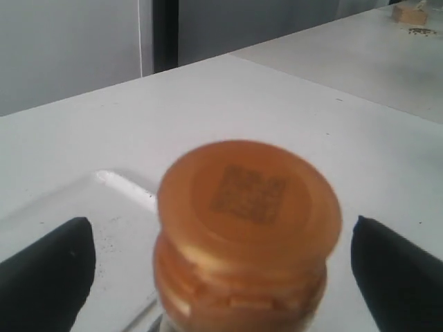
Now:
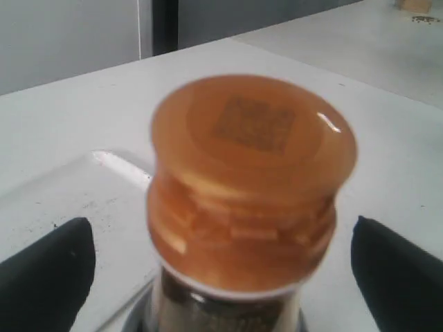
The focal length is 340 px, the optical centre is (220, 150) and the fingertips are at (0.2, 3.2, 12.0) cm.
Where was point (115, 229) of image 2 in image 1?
[118, 250]
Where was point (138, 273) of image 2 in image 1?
[141, 294]
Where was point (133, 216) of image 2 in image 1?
[136, 235]
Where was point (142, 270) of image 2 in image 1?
[144, 290]
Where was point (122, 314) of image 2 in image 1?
out of view
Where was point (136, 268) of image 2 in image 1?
[138, 288]
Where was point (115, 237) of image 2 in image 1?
[118, 257]
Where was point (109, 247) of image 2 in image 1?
[112, 268]
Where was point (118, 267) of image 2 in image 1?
[121, 287]
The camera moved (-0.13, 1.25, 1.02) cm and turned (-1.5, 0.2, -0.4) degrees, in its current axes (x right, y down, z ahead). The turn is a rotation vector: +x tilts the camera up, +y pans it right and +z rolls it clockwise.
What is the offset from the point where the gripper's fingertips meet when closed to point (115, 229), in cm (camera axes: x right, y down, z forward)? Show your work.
Match in image 1: (118, 250)
Lens distortion: small, but the shift is too small to rely on once the turn is undone
Estimated depth ≈ 35.1 cm
Right of the camera = (x - centre x) * depth / focal length = (115 - 220) * 35.1 / 340 = -10.8 cm
Down from the camera = (y - centre y) * depth / focal length = (229 - 150) * 35.1 / 340 = 8.2 cm
Offset = (right, down, depth) - fingertips = (-10.8, 8.2, 35.1) - (0.2, 3.2, 12.0) = (-11.0, 5.0, 23.1) cm
Between the fingers? no
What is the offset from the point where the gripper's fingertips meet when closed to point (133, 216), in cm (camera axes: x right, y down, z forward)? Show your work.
Match in image 1: (136, 235)
Lens distortion: small
Corrected for the turn = (136, 235) rotated by (1.5, -0.2, 0.4) degrees = (135, 225)
Shift in y = 225 - 216 = 9 px, too small to triangulate
Estimated depth ≈ 36.8 cm
Right of the camera ≈ -9.3 cm
Down from the camera ≈ 7.0 cm
Offset = (right, down, depth) - fingertips = (-9.3, 7.0, 36.8) - (0.2, 3.2, 12.0) = (-9.5, 3.8, 24.8) cm
Between the fingers? no
